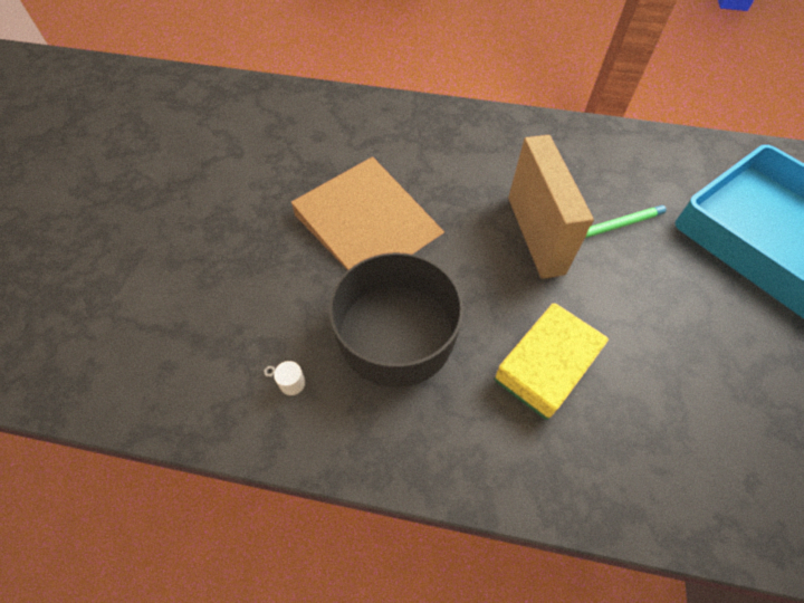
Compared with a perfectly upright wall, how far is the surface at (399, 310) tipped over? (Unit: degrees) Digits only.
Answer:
90
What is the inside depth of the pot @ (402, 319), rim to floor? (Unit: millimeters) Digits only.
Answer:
51
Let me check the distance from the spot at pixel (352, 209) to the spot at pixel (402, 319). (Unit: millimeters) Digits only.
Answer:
152
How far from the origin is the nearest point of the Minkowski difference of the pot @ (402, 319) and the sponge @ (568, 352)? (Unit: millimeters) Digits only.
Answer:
45
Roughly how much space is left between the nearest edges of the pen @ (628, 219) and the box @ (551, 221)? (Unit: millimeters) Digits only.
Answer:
11
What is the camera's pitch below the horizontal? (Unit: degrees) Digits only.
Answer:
58
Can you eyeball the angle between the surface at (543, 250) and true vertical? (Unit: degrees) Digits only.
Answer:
0
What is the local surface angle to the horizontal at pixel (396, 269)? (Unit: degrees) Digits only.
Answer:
88
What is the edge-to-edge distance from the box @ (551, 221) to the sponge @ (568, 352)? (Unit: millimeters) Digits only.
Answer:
49
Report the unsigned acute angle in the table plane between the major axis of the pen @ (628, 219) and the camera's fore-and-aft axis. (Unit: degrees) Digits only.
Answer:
69
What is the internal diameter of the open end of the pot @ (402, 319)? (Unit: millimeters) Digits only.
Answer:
116
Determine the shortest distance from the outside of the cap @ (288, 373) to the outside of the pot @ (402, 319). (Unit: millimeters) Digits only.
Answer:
40
